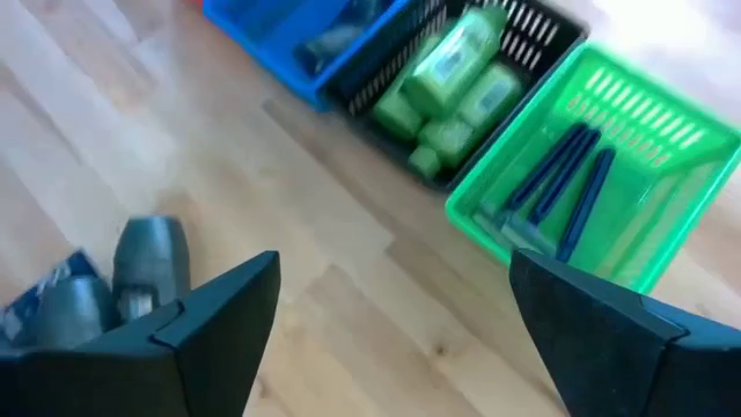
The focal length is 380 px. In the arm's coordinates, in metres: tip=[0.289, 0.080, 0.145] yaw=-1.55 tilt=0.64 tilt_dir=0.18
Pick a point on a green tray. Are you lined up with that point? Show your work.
Green tray: pixel (602, 174)
Spot straight below the gripper: (412, 297)
Error right in the image: about 0.135 m
Error up in the image: about 0.082 m
Image right, in the arm's axes = (cos(yaw), sin(yaw)) = (cos(-1.55), sin(-1.55)) = (0.021, -1.000)
Image up, in the arm's axes = (-sin(yaw), cos(yaw)) = (1.000, 0.021)
Move = error right * image right + error up * image up = 0.135 * (0.021, -1.000) + 0.082 * (1.000, 0.021) = (0.085, -0.133) m
New position = tip + move = (0.289, 0.080) + (0.085, -0.133) = (0.374, -0.053) m
Length of the move = sqrt(0.085^2 + (-0.133)^2) = 0.158 m
Lined up (within 0.02 m)? 0.158 >= 0.02, so no
